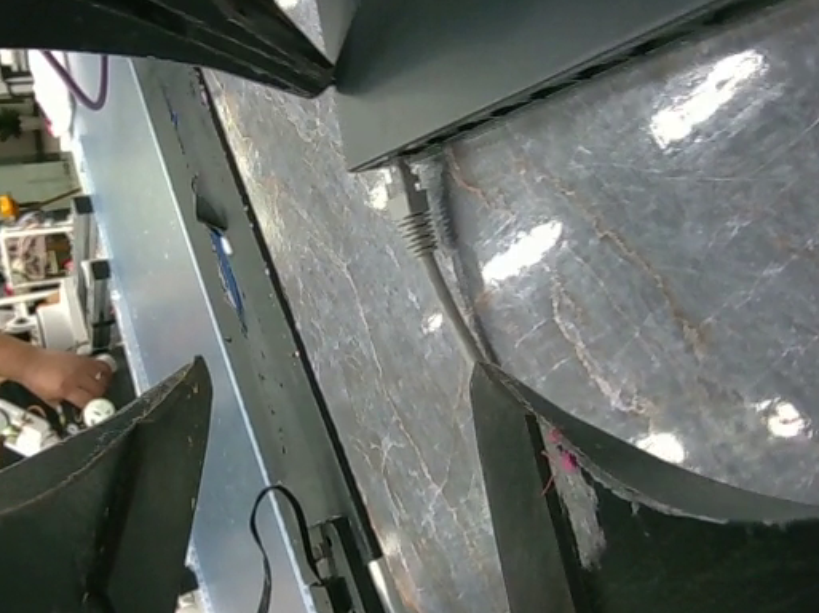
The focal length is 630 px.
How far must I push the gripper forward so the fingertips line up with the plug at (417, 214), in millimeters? 78
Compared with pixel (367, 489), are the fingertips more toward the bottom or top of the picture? top
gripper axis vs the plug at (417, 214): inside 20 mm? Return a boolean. false
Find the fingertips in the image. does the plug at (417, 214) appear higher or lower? higher
